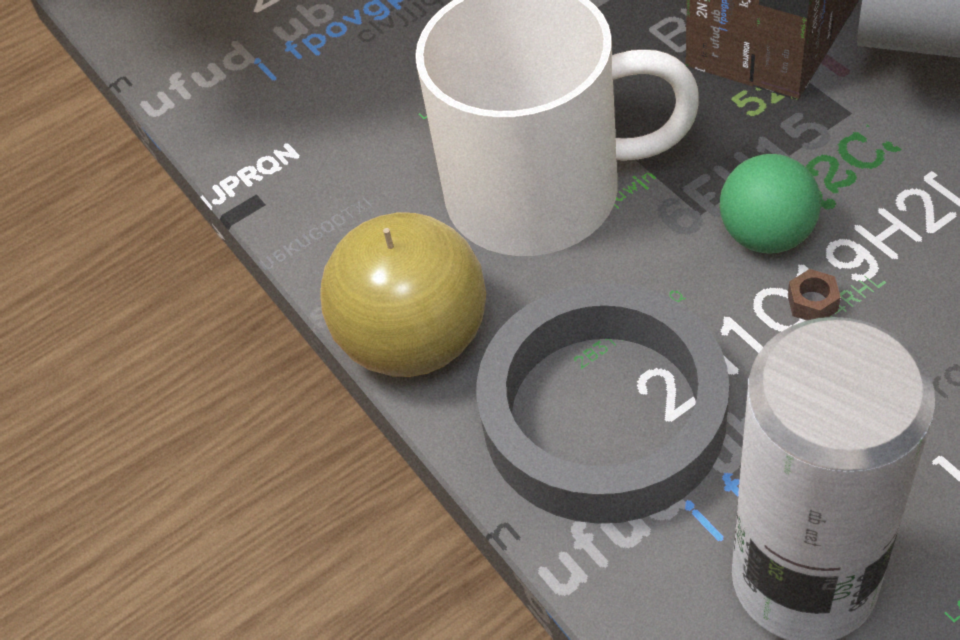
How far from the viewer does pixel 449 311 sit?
1.725 ft

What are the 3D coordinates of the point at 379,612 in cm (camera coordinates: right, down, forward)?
(-11.4, 33.3, 150.7)

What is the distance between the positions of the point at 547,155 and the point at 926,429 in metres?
0.22

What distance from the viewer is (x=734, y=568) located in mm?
479

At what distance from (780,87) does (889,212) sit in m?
0.09

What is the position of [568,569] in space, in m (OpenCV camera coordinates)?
(0.034, 0.095, 0.506)

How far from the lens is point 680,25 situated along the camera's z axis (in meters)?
0.68

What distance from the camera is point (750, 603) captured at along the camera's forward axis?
0.47 meters

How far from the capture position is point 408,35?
2.277 ft

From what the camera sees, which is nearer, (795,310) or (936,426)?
(936,426)

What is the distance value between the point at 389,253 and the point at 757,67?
0.722 feet

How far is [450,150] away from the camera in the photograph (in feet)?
1.84

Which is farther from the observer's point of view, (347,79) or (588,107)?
(347,79)

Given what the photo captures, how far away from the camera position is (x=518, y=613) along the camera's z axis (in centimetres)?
148.8

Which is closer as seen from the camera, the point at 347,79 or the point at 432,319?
the point at 432,319

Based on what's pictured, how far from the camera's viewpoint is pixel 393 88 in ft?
2.20

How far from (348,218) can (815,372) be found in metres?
0.29
